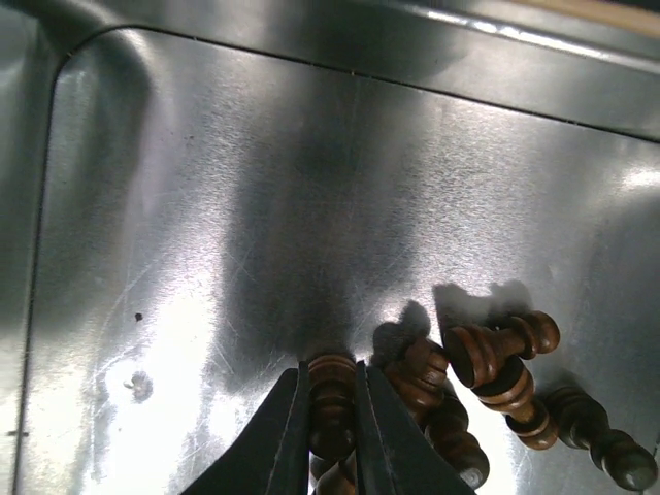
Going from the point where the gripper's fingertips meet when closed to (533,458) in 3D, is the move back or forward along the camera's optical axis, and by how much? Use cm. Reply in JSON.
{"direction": "forward", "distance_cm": 2.5}

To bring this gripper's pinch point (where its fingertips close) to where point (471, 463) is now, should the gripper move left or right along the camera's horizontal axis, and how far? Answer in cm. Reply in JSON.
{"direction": "right", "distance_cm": 3.1}

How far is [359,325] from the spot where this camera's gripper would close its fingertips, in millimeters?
21

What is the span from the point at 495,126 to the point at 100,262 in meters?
0.108

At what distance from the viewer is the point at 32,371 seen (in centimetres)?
10.6

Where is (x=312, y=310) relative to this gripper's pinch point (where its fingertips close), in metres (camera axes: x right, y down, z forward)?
(-0.006, -0.017, 0.013)

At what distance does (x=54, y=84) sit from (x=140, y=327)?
0.062 m

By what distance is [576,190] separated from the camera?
0.108 metres

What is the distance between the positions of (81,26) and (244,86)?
37 millimetres

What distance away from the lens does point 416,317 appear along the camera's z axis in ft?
0.364

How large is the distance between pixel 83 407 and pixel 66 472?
0.020 metres

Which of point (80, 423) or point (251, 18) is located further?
point (80, 423)

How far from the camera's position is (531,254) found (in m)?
0.110

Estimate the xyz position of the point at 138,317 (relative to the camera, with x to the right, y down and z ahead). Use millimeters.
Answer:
(-51, 18, 107)

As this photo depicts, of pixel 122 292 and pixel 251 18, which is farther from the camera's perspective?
pixel 122 292

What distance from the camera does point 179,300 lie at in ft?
0.350

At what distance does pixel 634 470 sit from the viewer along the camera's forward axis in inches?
3.68

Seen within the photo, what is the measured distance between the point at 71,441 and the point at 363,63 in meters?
0.125

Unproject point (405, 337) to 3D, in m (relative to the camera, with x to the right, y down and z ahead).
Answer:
(0.020, 0.024, 0.111)

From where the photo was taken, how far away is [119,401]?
109 millimetres

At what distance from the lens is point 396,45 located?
81 mm

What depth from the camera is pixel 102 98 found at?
0.098 metres

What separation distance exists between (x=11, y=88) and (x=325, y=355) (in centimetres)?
9.3

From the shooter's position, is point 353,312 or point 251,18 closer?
point 251,18

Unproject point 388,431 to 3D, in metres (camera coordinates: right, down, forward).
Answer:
(0.009, 0.028, 0.062)
